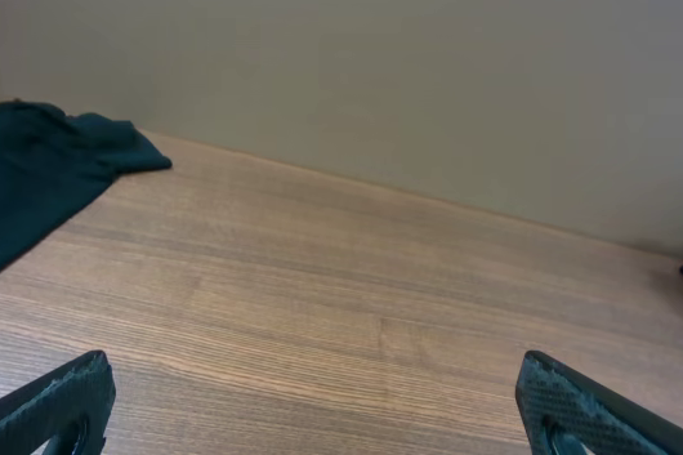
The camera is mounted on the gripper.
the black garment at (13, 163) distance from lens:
15.8 inches
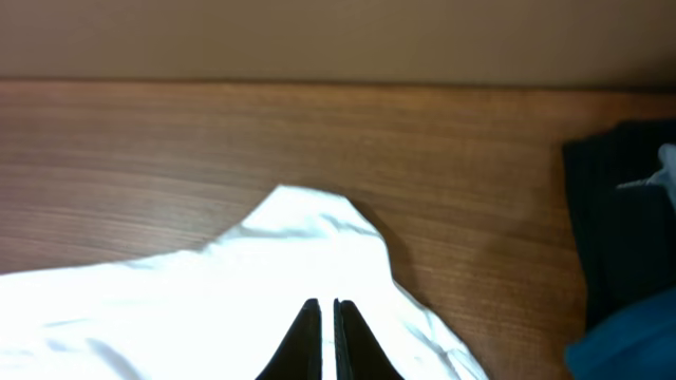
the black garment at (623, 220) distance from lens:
7.5 inches
